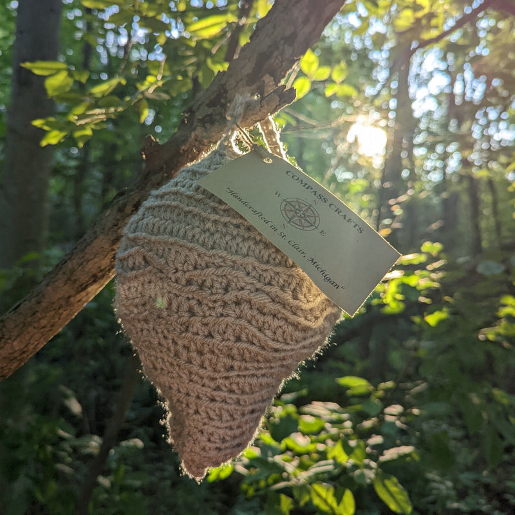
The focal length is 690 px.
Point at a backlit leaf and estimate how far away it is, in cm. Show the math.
Location: (44, 67)
Opposite edges: (20, 65), (67, 67)
Apparent size = sqrt((67 - 20)^2 + (67 - 65)^2) = 47 px
True size: about 3.5 cm
Depth = focal length * true size / apparent size = 690 * 3.5 / 47 = 51.4 cm
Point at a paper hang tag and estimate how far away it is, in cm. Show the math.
Location: (306, 224)
Opposite edges: (224, 165), (379, 280)
Apparent size = sqrt((379 - 224)^2 + (280 - 165)^2) = 193 px
True size: about 9.7 cm
Depth = focal length * true size / apparent size = 690 * 9.7 / 193 = 34.7 cm
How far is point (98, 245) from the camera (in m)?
0.415
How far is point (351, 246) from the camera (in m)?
0.348
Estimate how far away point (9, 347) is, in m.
0.423
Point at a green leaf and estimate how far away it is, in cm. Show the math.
Location: (210, 25)
Opposite edges: (189, 32), (235, 17)
Apparent size = sqrt((235 - 189)^2 + (32 - 17)^2) = 48 px
True size: about 3.7 cm
Depth = focal length * true size / apparent size = 690 * 3.7 / 48 = 53.2 cm
